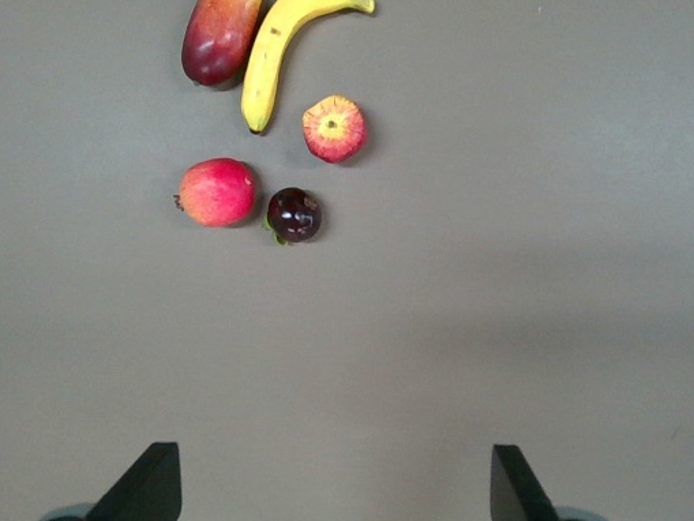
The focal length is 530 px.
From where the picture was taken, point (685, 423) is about 627mm away.
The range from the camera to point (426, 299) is 628mm.
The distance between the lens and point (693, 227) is 594mm.
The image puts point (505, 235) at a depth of 611mm.
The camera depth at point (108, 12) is 608mm.
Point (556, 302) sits 617mm from the camera.
